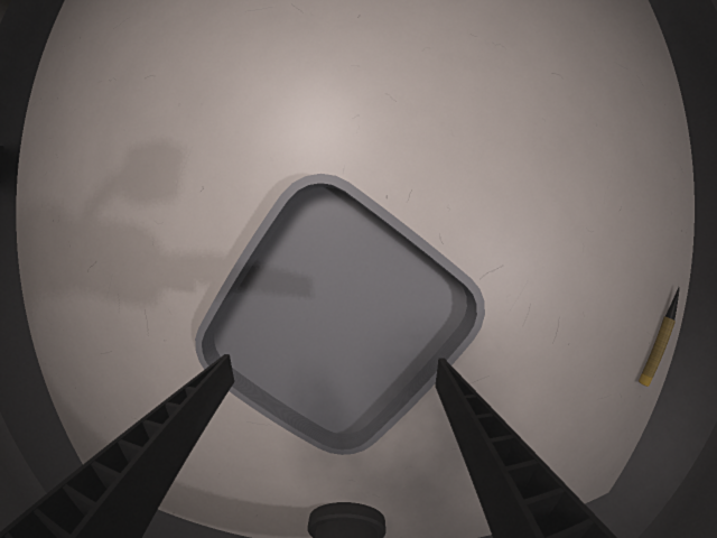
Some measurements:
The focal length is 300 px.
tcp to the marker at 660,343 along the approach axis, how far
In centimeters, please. around 9 centimeters
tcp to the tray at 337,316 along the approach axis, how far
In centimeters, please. around 10 centimeters
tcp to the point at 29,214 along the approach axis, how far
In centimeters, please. around 11 centimeters
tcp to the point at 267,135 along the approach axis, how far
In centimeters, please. around 11 centimeters
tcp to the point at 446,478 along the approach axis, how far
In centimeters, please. around 10 centimeters
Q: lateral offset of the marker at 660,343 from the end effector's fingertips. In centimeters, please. right by 37 centimeters
